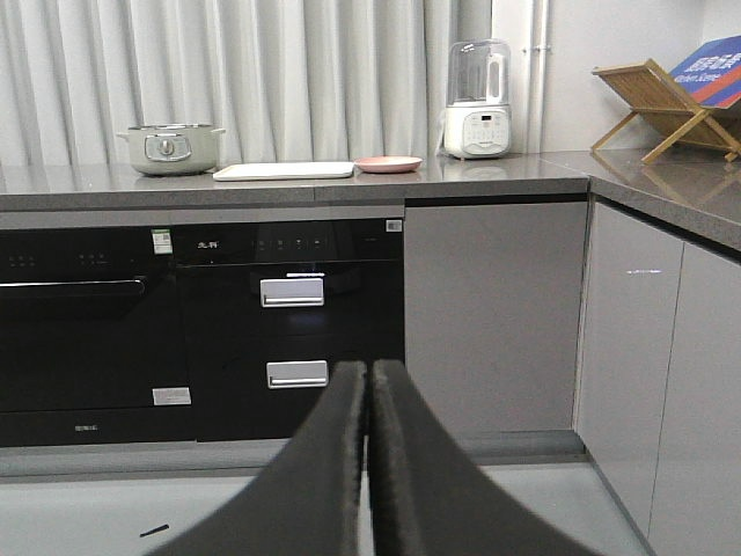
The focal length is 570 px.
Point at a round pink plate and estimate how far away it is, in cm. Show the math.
Pixel: (374, 165)
Endpoints: (356, 165), (419, 165)
Size in pixels = 419 − 356 = 63 px
True size ≈ 18.0 cm
Depth = focal length × true size ÷ size in pixels = 570 × 18.0 ÷ 63 = 162.9 cm
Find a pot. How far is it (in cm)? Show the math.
Pixel: (174, 150)
Endpoints: (171, 124), (171, 174)
Size in pixels = 174 − 124 = 50 px
True size ≈ 13.9 cm
Depth = focal length × true size ÷ size in pixels = 570 × 13.9 ÷ 50 = 158.5 cm
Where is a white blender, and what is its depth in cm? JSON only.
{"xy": [477, 132], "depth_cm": 170.1}
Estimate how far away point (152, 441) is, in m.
1.63
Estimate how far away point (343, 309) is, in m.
1.53
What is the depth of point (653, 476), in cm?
114.4
